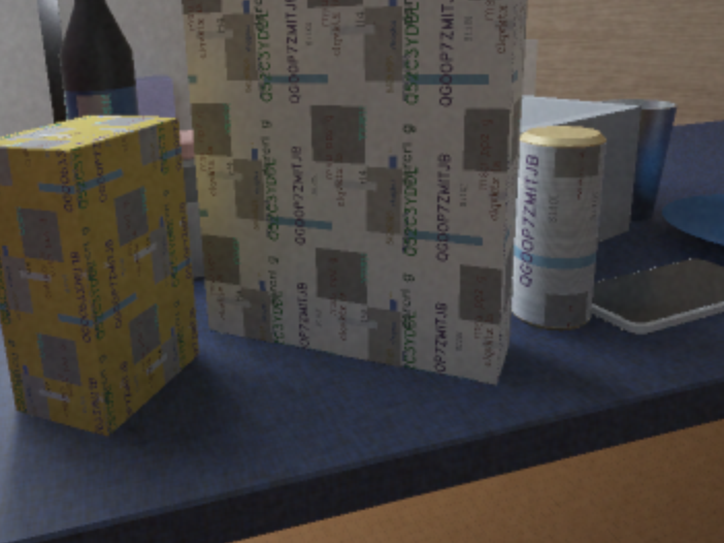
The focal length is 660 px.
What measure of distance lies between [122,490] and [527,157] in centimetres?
31.5

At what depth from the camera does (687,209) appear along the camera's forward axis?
69.4 cm

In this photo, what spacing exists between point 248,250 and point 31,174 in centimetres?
16.0

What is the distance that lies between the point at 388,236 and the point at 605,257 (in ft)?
0.936

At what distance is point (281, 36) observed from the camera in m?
0.379

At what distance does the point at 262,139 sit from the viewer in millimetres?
408

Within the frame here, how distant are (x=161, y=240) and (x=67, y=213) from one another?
77mm

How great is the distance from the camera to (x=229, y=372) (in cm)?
42.7

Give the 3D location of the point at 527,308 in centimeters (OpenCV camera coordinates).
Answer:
(11.2, 2.4, 48.5)

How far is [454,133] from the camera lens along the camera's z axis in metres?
0.369

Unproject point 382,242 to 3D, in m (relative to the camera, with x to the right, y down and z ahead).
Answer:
(0.012, -0.018, 0.408)

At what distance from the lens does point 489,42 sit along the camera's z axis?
0.346 meters

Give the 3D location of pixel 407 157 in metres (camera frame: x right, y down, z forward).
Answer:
(0.026, -0.066, 0.383)

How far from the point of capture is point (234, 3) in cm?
38.1

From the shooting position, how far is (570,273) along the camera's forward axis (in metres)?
0.465

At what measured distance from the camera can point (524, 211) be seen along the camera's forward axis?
0.463 m
